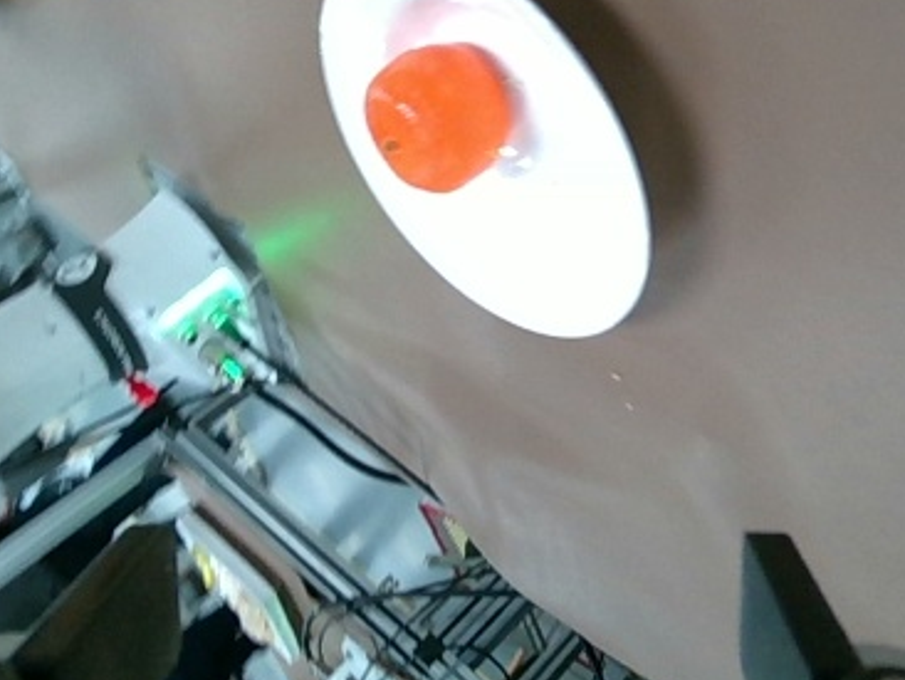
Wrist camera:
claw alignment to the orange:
2.5 cm left, 6.8 cm up.
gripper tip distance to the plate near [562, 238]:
31.4 cm.
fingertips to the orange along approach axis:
27.7 cm.
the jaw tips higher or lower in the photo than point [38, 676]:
Higher.
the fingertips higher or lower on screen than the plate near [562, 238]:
Lower.
